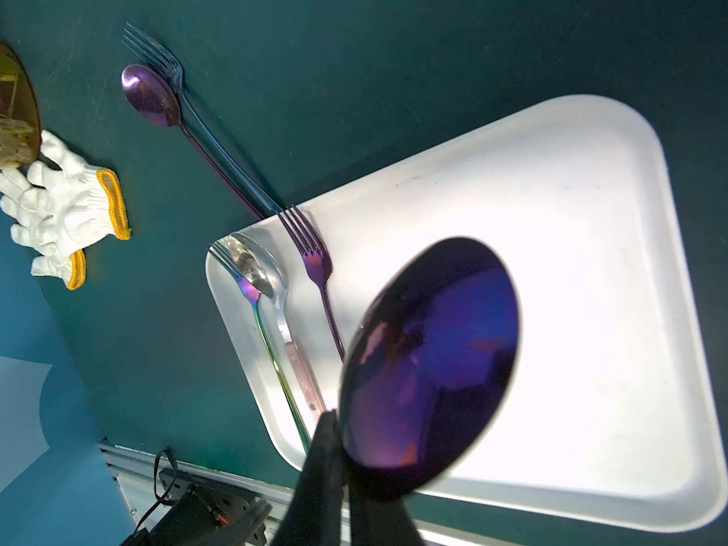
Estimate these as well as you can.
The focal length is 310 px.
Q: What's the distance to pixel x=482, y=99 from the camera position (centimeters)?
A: 16.8 cm
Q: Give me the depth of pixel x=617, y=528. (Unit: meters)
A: 0.203 m
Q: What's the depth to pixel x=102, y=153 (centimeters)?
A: 30.2 cm
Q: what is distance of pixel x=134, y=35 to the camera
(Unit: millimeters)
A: 243 mm
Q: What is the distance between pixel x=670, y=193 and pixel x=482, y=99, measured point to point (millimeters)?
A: 92 mm
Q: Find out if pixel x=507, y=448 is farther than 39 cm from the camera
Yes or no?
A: no
